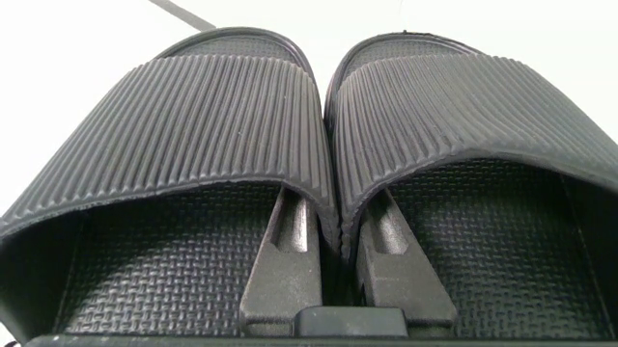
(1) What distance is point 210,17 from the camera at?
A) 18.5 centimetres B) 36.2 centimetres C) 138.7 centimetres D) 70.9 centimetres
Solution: B
